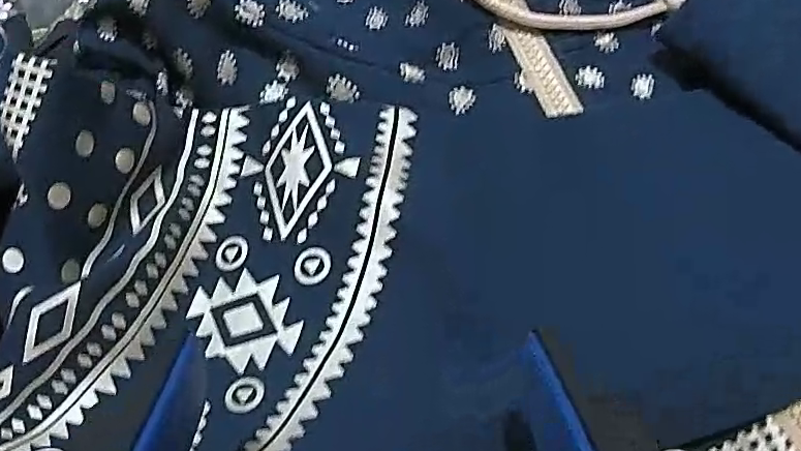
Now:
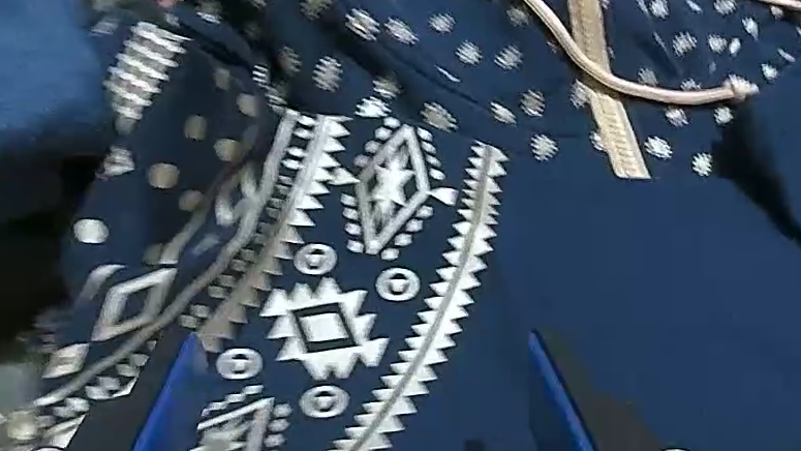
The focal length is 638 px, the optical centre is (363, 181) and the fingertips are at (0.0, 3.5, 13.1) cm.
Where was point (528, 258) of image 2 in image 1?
[448, 217]
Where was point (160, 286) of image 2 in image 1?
[72, 301]
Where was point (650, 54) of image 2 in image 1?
out of view
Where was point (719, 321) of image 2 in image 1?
[670, 251]
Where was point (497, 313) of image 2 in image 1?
[421, 282]
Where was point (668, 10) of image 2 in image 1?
out of view
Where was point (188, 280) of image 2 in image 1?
[101, 293]
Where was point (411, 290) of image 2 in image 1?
[324, 269]
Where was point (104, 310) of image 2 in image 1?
[28, 333]
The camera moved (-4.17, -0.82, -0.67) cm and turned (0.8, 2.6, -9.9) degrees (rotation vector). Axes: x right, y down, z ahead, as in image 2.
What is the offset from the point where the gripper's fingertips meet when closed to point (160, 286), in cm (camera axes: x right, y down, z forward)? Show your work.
Same point in image 1: (72, 301)
Lens distortion: too large to triangulate
Depth by eye ~ 18.0 cm
Right of the camera ~ -6.0 cm
Down from the camera ~ 3.1 cm
From the fingertips = (right, down, depth) - fingertips = (-6.0, 3.1, 18.0) - (0.0, 3.5, 13.1) = (-6.0, -0.4, 4.9) cm
Between the fingers? no
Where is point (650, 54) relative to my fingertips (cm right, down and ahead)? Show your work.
Same point in image 1: out of view, so can't triangulate
Depth by eye ~ 26.6 cm
Right of the camera ~ 13.1 cm
Down from the camera ~ -5.8 cm
From the fingertips = (right, down, depth) - fingertips = (13.1, -5.8, 26.6) - (0.0, 3.5, 13.1) = (13.1, -9.3, 13.5) cm
Between the fingers? no
